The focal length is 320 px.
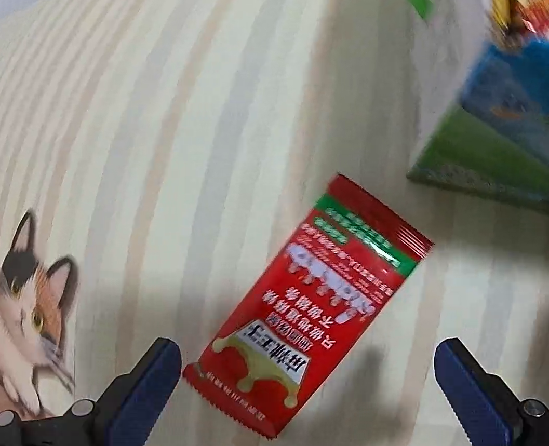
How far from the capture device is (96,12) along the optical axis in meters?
0.24

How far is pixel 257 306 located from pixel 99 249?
0.367 feet

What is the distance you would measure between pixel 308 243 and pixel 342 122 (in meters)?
0.07

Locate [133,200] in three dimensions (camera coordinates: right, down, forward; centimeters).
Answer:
(-8.9, -1.5, 18.9)

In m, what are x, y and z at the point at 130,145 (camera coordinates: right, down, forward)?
(-0.098, -0.053, 0.197)

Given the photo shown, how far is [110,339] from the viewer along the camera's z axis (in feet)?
0.57

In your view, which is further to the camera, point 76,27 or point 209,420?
point 76,27

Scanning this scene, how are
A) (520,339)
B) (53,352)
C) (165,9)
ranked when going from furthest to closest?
(165,9)
(53,352)
(520,339)

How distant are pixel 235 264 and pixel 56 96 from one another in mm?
228

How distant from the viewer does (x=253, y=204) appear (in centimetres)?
17.6

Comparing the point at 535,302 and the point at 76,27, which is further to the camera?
the point at 76,27

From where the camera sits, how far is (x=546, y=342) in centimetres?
13.3

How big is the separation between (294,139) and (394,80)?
0.253ft

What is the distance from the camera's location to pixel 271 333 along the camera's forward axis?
15.7cm

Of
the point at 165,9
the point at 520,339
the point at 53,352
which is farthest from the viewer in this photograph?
the point at 165,9

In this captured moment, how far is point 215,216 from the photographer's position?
179 mm

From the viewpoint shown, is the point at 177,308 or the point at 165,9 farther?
the point at 165,9

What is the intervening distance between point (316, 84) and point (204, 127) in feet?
0.24

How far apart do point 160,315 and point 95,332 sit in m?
0.05

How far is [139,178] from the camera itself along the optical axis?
191 mm

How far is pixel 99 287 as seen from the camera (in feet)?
0.60

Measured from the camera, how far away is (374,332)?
0.504 feet

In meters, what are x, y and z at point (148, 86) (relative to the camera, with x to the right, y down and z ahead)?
(-0.093, -0.099, 0.205)
